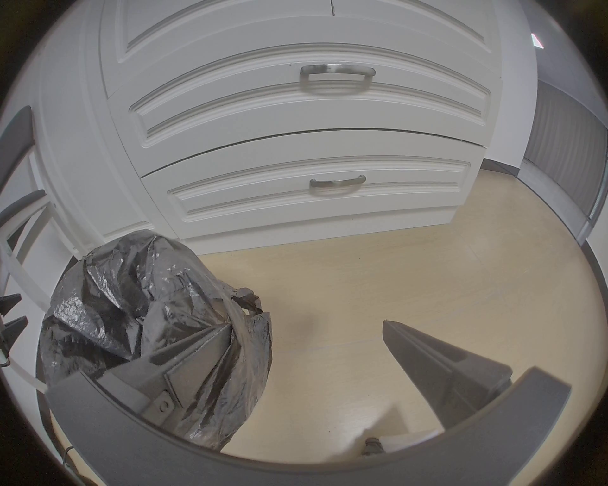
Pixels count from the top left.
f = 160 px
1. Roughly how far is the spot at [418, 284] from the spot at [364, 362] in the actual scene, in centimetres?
Straight line: 20.4 cm.
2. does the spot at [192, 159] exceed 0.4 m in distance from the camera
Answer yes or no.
No
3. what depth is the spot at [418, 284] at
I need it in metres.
It's 0.310 m away.
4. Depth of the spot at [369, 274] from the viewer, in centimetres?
It's 34.5 cm away.
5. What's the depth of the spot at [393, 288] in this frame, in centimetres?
Depth: 31.4 cm.
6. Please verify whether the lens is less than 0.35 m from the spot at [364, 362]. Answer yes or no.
Yes
